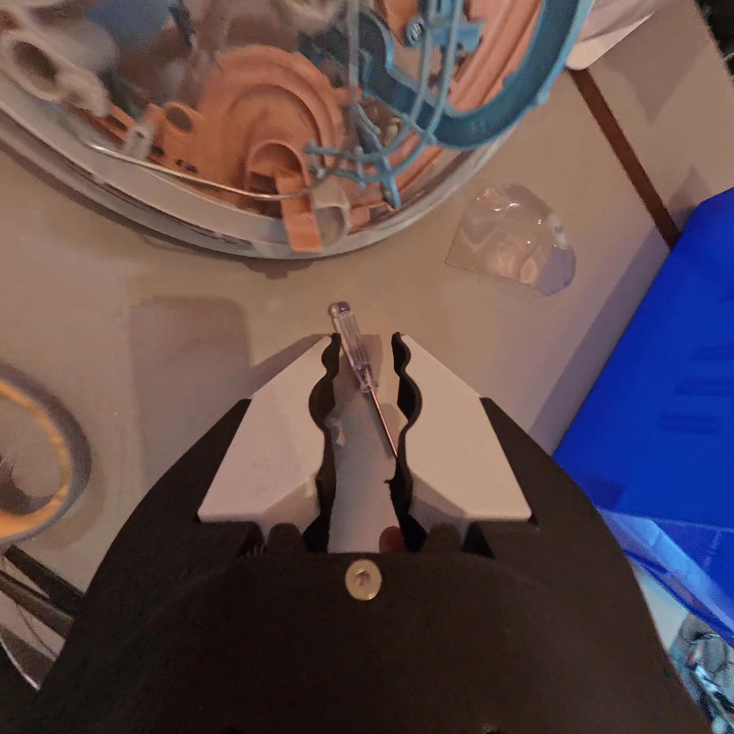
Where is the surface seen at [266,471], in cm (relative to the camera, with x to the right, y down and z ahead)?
(-2.3, 2.4, 7.1)

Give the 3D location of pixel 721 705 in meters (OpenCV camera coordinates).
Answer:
(1.566, 1.497, 1.361)

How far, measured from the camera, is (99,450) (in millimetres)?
134

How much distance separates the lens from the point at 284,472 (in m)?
0.071

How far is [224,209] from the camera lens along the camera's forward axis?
0.109 meters

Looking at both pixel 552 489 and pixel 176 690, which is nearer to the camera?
pixel 176 690

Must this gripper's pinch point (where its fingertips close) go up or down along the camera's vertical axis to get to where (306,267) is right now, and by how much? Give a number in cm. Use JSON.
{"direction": "up", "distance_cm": 3.8}

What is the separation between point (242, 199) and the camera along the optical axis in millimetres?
113

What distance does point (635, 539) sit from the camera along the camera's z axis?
162mm

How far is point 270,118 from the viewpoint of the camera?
98 millimetres

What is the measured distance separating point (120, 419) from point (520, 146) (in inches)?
10.98

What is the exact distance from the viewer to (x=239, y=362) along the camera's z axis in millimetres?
152

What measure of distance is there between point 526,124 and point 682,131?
0.529 feet

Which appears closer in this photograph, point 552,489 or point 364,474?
point 552,489

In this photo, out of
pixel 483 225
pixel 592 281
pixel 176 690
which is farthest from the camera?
pixel 592 281

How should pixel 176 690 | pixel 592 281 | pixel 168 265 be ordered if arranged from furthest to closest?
pixel 592 281 > pixel 168 265 > pixel 176 690

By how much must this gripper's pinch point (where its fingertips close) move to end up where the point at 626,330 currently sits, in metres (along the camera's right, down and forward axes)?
(0.192, -0.012, 0.076)

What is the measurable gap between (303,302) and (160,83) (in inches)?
3.83

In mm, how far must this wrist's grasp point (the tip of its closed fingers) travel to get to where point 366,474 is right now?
76

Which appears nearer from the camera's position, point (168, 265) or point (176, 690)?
point (176, 690)

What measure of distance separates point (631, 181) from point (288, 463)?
31.8 cm

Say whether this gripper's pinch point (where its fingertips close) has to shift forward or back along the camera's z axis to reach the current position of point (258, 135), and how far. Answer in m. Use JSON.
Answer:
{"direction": "back", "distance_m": 0.052}

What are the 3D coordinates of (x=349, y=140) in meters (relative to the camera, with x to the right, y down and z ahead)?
(-0.005, -0.070, 0.096)

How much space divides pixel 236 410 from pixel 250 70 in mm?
104

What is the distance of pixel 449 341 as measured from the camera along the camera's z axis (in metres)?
0.186

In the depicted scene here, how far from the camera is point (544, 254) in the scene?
20.8 centimetres
